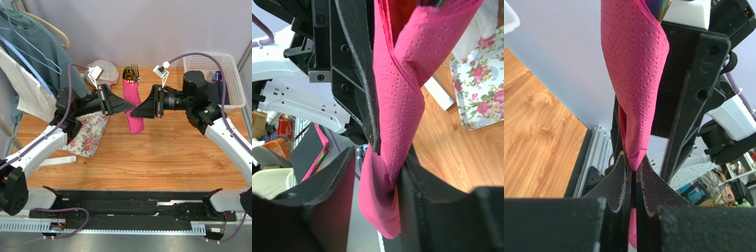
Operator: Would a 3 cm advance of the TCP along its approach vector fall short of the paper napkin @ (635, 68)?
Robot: no
